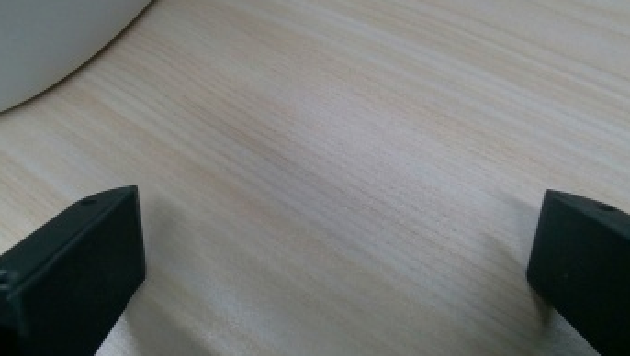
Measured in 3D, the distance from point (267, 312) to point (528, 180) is 83 mm.
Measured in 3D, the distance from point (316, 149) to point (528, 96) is 70 mm.
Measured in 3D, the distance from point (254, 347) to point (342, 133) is 66 mm.
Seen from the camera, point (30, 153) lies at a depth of 120 mm.
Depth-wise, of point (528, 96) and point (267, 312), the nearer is point (267, 312).
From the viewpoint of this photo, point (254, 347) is 99 mm away.
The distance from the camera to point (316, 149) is 122 mm.
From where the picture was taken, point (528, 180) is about 118 mm away.
